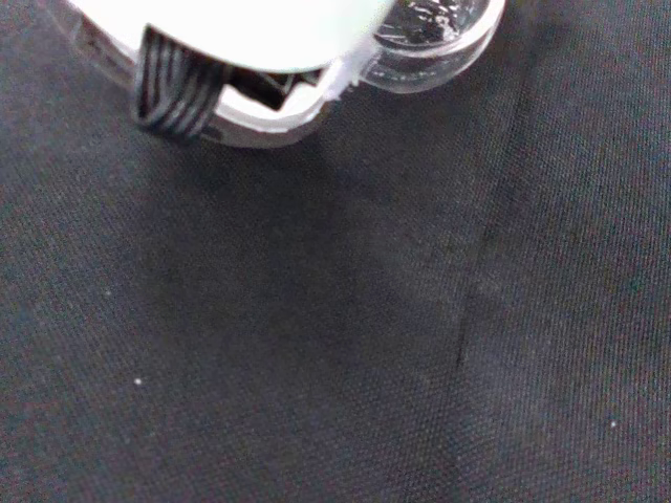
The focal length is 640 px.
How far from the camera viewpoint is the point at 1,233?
11.0 centimetres

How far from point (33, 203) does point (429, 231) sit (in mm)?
71

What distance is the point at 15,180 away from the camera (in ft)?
0.38

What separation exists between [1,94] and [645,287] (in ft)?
0.41

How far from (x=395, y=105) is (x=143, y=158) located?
5.2 centimetres

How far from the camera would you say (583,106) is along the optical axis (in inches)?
5.37

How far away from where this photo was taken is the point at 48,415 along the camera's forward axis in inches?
3.74

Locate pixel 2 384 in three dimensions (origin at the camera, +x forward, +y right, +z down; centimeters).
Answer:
(9.7, -5.0, 2.0)

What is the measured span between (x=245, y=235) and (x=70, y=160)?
0.04 meters

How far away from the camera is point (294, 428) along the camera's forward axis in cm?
9.7

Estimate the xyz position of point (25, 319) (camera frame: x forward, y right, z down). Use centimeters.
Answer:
(10.3, -5.0, 1.1)

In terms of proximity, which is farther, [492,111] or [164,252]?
[492,111]

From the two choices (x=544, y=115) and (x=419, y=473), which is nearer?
(x=419, y=473)

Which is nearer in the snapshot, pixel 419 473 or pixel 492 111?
pixel 419 473

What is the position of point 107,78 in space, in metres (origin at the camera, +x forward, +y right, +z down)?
(0.131, -0.047, -0.035)

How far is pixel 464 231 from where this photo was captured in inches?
4.63

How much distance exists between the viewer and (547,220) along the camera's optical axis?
0.12 m

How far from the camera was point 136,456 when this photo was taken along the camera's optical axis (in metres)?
0.09

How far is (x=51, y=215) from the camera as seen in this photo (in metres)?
0.11

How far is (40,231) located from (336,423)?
0.199ft
